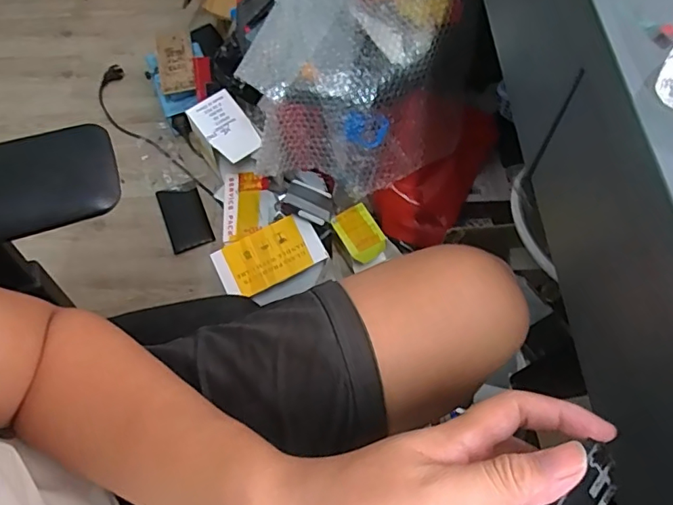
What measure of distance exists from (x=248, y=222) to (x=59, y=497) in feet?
2.54

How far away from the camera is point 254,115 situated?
1130 millimetres

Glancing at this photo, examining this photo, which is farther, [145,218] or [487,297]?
[145,218]

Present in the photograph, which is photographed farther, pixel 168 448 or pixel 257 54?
pixel 257 54

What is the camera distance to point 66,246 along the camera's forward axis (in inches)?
42.60

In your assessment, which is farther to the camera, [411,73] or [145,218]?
[145,218]

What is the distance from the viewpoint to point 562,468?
22.0 centimetres

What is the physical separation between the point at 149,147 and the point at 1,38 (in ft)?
1.92

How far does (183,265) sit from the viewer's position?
42.67 inches

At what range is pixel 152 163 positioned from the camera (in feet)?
3.87

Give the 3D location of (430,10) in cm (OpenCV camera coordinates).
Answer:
(14.5, -37.5, 80.0)

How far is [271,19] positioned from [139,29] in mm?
757

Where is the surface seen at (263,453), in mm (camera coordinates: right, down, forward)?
(-38, 104, 266)

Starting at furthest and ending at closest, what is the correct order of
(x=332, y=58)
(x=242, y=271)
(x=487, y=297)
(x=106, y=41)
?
1. (x=106, y=41)
2. (x=242, y=271)
3. (x=332, y=58)
4. (x=487, y=297)

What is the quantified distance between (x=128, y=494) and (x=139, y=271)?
0.83m

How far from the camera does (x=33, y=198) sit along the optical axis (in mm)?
407

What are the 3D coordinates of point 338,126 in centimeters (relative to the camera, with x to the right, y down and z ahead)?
(0.4, -20.1, 82.4)

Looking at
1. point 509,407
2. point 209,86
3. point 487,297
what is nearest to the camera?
point 509,407

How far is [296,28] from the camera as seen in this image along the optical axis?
2.691 ft

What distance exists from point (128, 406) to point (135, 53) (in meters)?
1.27

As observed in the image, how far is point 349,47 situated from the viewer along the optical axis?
2.593 feet

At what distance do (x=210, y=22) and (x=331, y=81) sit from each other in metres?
0.73

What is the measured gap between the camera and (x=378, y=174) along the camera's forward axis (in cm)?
84.9
